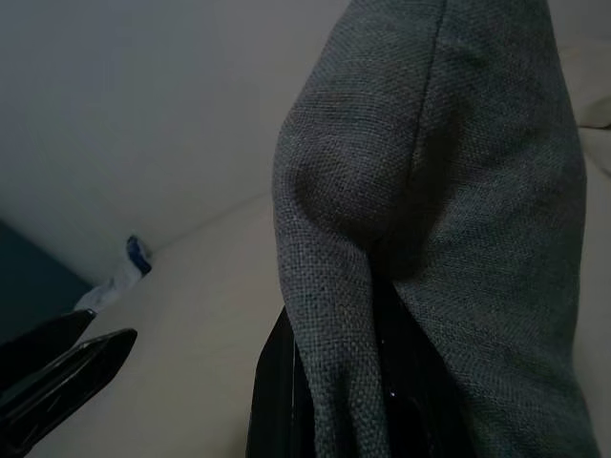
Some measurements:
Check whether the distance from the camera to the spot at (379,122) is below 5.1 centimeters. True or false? False
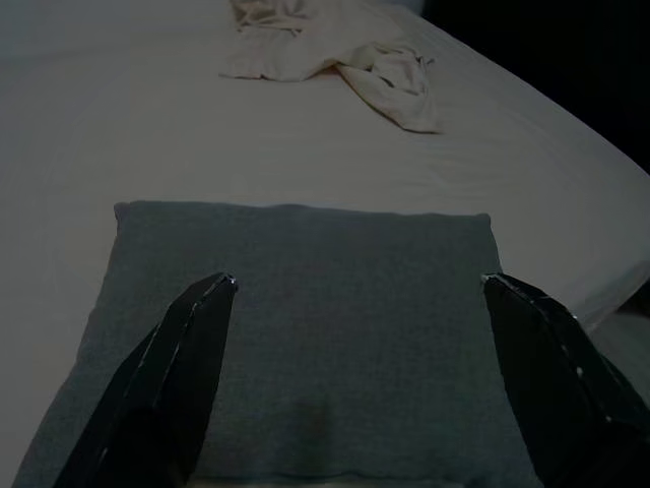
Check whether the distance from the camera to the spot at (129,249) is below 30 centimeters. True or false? False
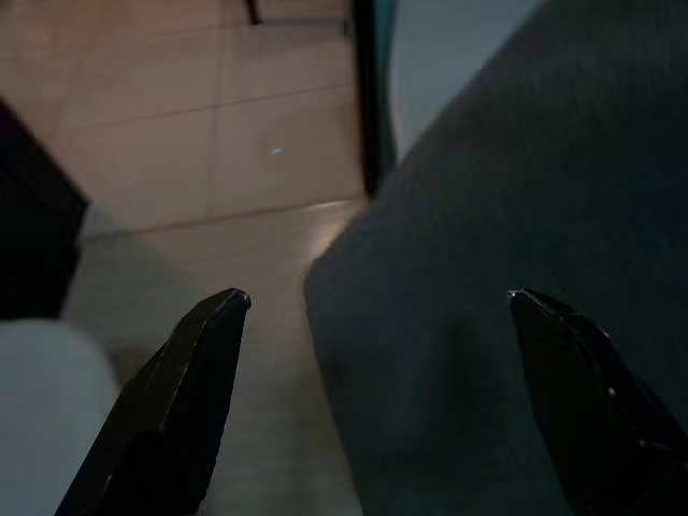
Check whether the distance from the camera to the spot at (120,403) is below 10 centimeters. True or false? True
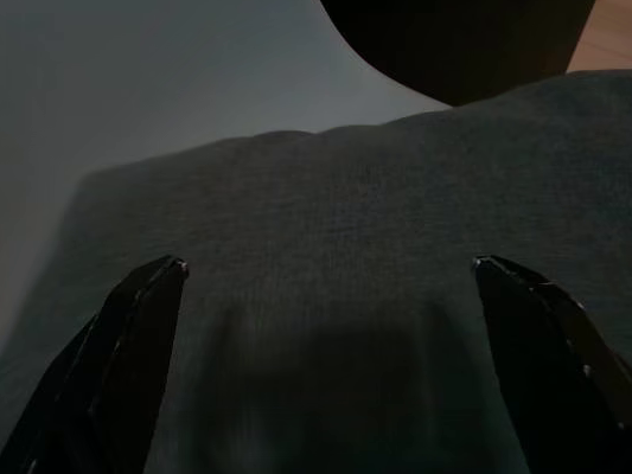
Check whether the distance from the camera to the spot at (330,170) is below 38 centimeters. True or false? True
